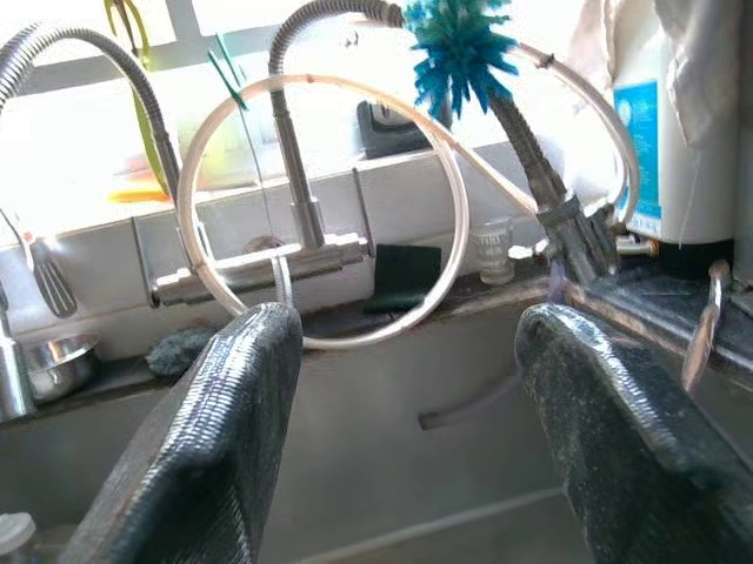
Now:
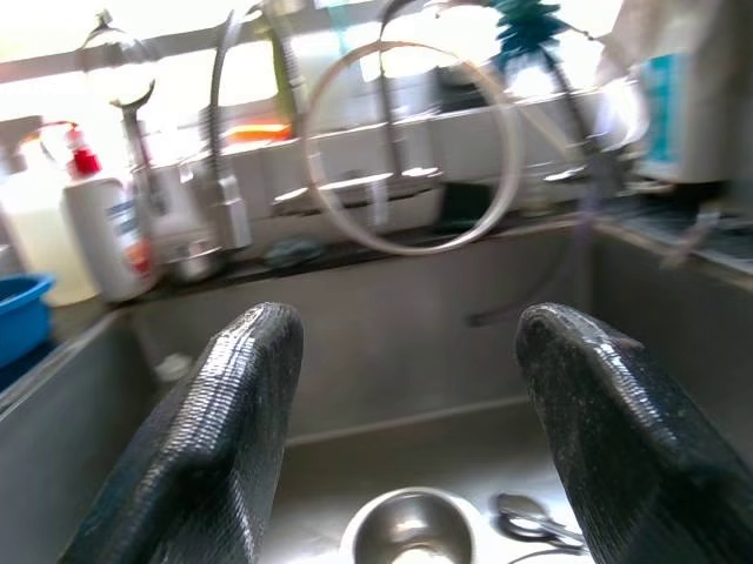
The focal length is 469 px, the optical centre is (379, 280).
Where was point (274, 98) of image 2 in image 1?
[144, 153]
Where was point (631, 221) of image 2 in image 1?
[618, 293]
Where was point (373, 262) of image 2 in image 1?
hidden
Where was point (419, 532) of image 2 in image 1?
out of view
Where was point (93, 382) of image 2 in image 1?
out of view
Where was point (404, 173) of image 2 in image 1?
[325, 240]
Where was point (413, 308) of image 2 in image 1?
[347, 412]
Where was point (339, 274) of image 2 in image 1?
hidden
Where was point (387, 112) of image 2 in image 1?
[296, 163]
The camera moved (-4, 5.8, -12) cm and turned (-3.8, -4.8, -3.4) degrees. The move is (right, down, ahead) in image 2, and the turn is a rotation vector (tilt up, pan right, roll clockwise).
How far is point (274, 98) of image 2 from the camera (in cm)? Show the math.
Match in image 1: (144, 153)
Lens distortion: small
Without the rotation = (144, 153) rotated by (3.8, 4.8, 3.4) degrees = (196, 112)
Disparity in x = 196 − 274 = -78 px
Pixels from centre = 196 − 379 = -183 px
Depth = (focal length × move right − pixels from centre × move ahead) / disparity = (469 × (-4) − (-183) × (-12)) / (-78) = (-1876 − 2196) / (-78) = -4072 / (-78) = 52.2 cm
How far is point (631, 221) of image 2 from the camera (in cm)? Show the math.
Match in image 1: (618, 293)
Lens distortion: small
Without the rotation = (618, 293) rotated by (3.8, 4.8, 3.4) degrees = (669, 278)
Disparity in y = 278 − 221 = 57 px
Pixels from centre = 278 − 280 = -2 px
Depth = (focal length × move down − pixels from centre × move ahead) / disparity = (469 × 5.8 − (-2) × (-12)) / 57 = (2720.2 − 24) / 57 = 2696.2 / 57 = 47.3 cm
